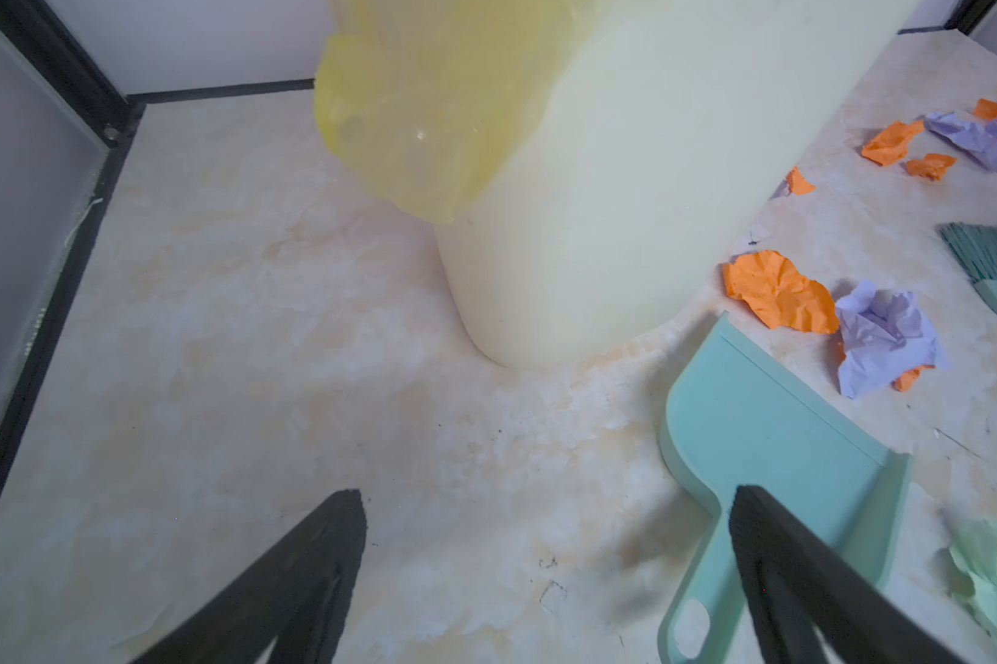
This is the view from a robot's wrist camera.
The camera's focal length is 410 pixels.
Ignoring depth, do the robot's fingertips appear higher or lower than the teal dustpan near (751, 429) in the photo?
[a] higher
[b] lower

b

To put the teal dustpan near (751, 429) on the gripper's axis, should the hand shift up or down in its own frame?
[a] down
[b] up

a

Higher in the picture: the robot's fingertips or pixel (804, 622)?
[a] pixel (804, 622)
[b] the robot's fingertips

b

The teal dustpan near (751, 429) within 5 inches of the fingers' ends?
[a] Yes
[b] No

b

